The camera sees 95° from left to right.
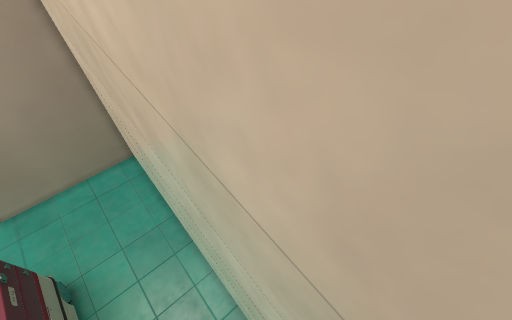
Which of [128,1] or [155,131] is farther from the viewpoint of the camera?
[155,131]

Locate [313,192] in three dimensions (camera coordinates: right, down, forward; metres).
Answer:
(0.023, 0.013, 0.096)

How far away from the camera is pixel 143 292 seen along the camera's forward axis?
1023 millimetres

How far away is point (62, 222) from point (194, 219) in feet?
3.561

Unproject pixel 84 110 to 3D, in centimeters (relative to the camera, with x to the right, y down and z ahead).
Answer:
(-82.0, -23.7, 113.1)

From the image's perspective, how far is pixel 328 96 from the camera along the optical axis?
0.065 meters

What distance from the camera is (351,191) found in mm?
77

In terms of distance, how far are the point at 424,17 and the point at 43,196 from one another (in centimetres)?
169.9

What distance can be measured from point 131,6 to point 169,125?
11.1 cm

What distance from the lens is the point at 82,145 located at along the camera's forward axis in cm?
123.0

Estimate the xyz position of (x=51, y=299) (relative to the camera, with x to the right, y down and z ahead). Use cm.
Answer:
(-73.1, 49.9, 84.6)

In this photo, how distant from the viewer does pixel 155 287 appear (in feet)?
3.397

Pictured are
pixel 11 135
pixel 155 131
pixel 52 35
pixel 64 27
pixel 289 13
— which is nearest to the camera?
pixel 289 13

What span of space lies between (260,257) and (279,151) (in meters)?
0.160

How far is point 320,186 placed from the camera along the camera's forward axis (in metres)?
0.090

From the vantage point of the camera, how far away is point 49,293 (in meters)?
0.856

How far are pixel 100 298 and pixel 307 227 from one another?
1.253 metres

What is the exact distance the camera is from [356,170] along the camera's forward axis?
71 millimetres

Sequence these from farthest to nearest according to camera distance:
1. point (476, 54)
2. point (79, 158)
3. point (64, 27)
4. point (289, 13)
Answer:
point (79, 158)
point (64, 27)
point (289, 13)
point (476, 54)

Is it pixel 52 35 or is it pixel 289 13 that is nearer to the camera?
pixel 289 13

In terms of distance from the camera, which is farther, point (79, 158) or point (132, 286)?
point (79, 158)

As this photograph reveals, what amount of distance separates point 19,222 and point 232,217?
5.076 feet

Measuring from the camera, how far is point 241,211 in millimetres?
195
